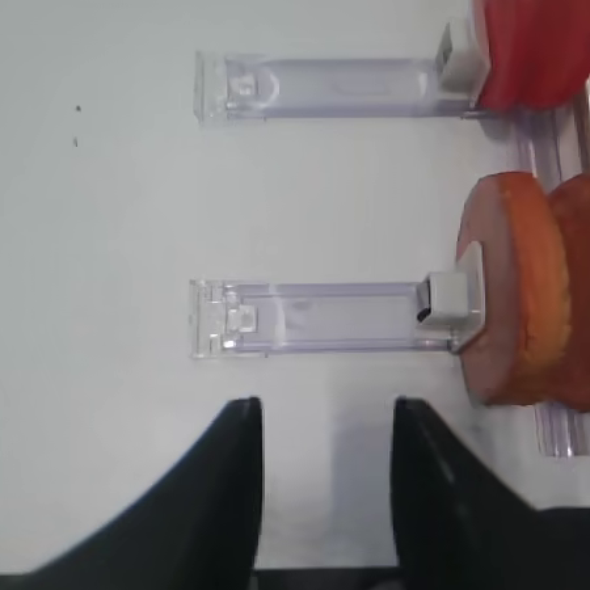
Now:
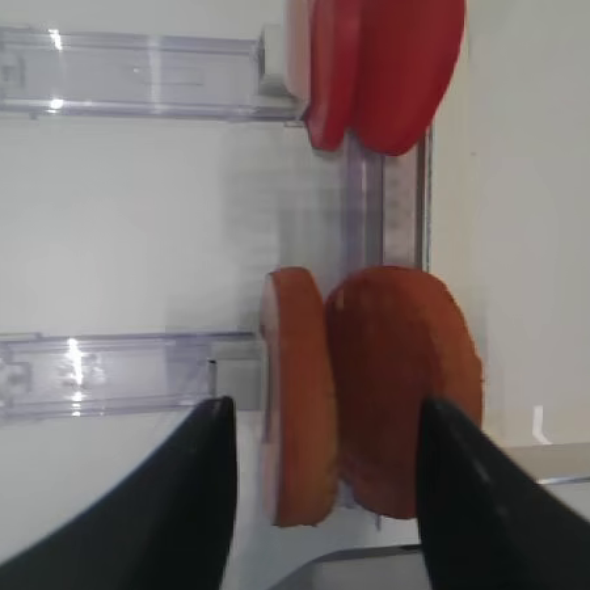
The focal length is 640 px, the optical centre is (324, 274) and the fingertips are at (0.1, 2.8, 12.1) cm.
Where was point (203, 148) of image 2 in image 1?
[393, 138]
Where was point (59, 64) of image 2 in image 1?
[284, 82]
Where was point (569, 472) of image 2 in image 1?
out of view
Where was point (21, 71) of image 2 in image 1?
[256, 87]
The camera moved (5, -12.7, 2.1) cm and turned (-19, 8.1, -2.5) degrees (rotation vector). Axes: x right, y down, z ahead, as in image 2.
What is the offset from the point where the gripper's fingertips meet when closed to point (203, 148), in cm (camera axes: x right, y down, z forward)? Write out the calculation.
In image 1: (393, 138)
Lens distortion: small
Corrected for the turn = (393, 138) rotated by (19, -8.1, 2.5) degrees = (316, -107)
Parallax in y = -107 - 148 = -255 px
Pixels from centre = -107 - 274 = -381 px
Depth = (focal length * move down - pixels from centre * move ahead) / parallax = (640 * (-12.7) - (-381) * 2.1) / (-255) = (-8128 - (-800.1)) / (-255) = -7327.9 / (-255) = 28.7 cm
Right of the camera = (x - centre x) * depth / focal length = (203 - 324) * 28.7 / 640 = -5.4 cm
Down from the camera = (y - centre y) * depth / focal length = (148 - 274) * 28.7 / 640 = -5.7 cm
From the fingertips = (right, down, depth) - fingertips = (-5.4, -5.7, 28.7) - (0.1, 2.8, 12.1) = (-5.5, -8.5, 16.6) cm
Between the fingers? no
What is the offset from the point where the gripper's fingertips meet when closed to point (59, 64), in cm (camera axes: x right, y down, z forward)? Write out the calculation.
In image 1: (284, 82)
Lens distortion: small
Corrected for the turn = (284, 82) rotated by (19, -8.1, 2.5) degrees = (190, -198)
Parallax in y = -198 - 64 = -262 px
Pixels from centre = -198 - 274 = -472 px
Depth = (focal length * move down - pixels from centre * move ahead) / parallax = (640 * (-12.7) - (-472) * 2.1) / (-262) = (-8128 - (-991.2)) / (-262) = -7136.8 / (-262) = 27.2 cm
Right of the camera ≈ -11.1 cm
Down from the camera ≈ -8.8 cm
From the fingertips = (right, down, depth) - fingertips = (-11.1, -8.8, 27.2) - (0.1, 2.8, 12.1) = (-11.2, -11.6, 15.1) cm
Between the fingers? no
